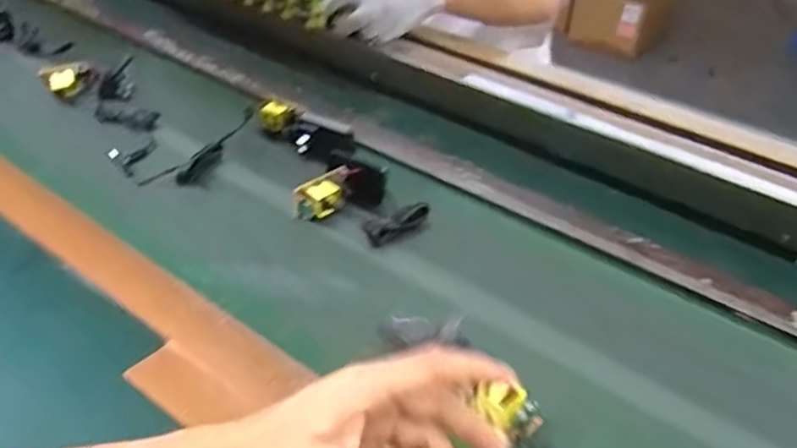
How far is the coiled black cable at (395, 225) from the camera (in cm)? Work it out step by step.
Edge pixels: (366, 236), (430, 208)
Actual size ≈ 6.8 cm
Size in pixels = √((430 - 366)² + (236 - 208)²) = 70 px
Focal length ≈ 680 px
Depth = focal length · actual size / size in pixels = 680 · 6.8 / 70 = 66.1 cm
